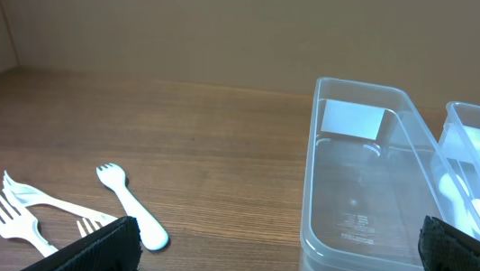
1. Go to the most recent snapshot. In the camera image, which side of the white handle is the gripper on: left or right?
right
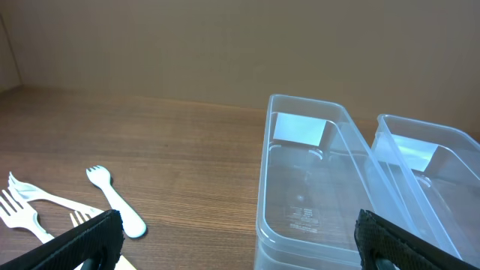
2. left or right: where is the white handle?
left
